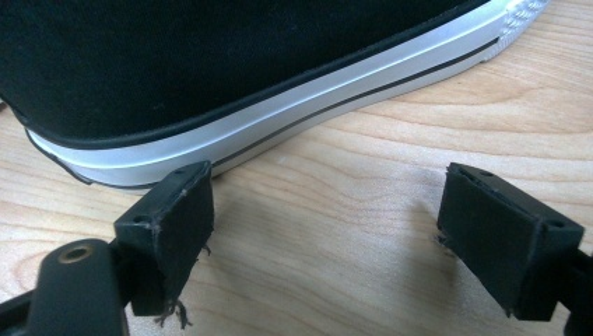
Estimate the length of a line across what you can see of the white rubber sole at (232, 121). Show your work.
Physical size ≈ 17.2 cm
Endpoints: (68, 168), (510, 43)
Size in pixels = √((510 - 68)² + (168 - 43)²) = 459 px
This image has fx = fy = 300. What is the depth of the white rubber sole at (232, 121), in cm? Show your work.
Distance from the camera = focal length · physical size / size in pixels = 300 · 17.2 / 459 = 11.2 cm
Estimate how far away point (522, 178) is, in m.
0.111
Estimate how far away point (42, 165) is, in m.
0.114
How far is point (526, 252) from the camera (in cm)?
6.1
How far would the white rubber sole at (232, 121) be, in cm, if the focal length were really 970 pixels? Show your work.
Distance from the camera = focal length · physical size / size in pixels = 970 · 17.2 / 459 = 36.3 cm
